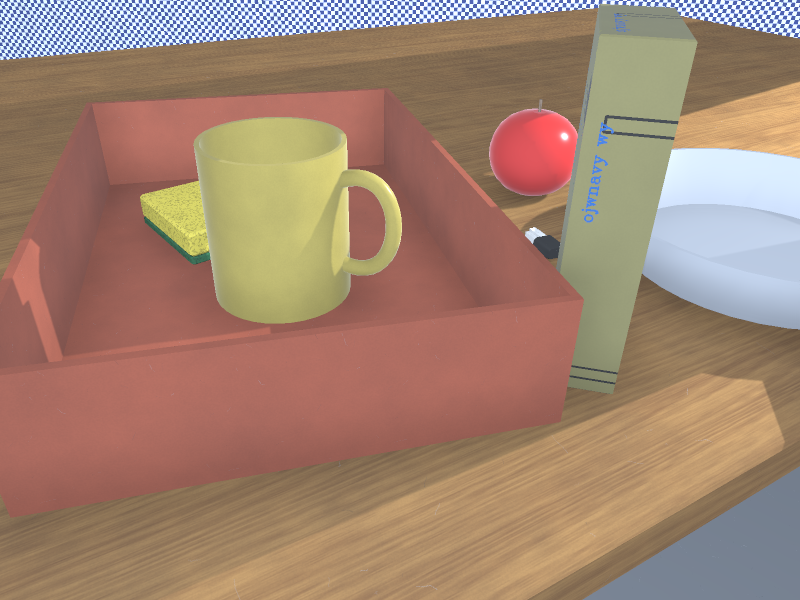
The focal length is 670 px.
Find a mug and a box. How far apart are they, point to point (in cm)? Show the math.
Mug: pixel (284, 217), depth ≈ 37.7 cm
Box: pixel (620, 174), depth ≈ 30.3 cm
Offset across the image ≈ 16.6 cm
Depth offset = 37.7 - 30.3 = 7.4 cm
Straight-line distance = sqrt(offset across the image^2 + depth offset^2) = sqrt(16.6^2 + 7.4^2) = 18.2 cm
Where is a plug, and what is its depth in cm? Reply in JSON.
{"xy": [544, 243], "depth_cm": 49.5}
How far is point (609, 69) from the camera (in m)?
0.282
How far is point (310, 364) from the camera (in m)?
0.287
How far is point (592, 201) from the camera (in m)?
0.313
